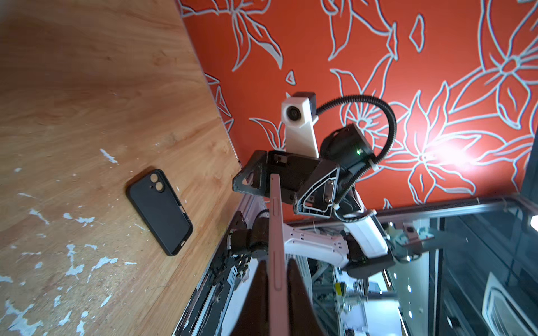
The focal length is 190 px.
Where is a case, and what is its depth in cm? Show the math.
Location: (159, 211)
Edge pixels: (140, 177), (183, 244)
Apparent span = sqrt((183 - 140)**2 + (244 - 177)**2) = 80 px
Actual span ~ 15.1 cm
Depth = focal length * actual span / apparent span = 190 * 15.1 / 80 = 35.9 cm
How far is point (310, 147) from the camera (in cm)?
26.9
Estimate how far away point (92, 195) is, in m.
0.263
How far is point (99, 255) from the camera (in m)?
0.258
